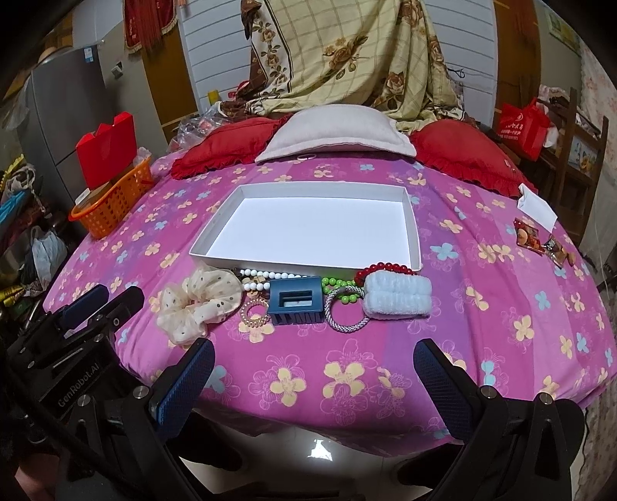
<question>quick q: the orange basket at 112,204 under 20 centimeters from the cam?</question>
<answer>no</answer>
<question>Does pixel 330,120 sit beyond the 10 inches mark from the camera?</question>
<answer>yes</answer>
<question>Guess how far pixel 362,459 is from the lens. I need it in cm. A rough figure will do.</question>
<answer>about 49 centimeters</answer>
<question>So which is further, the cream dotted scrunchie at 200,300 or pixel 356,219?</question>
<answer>pixel 356,219</answer>
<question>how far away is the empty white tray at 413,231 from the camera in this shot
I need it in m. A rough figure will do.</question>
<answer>about 0.33 meters</answer>
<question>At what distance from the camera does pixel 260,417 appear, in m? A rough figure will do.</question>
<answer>about 0.21 meters</answer>
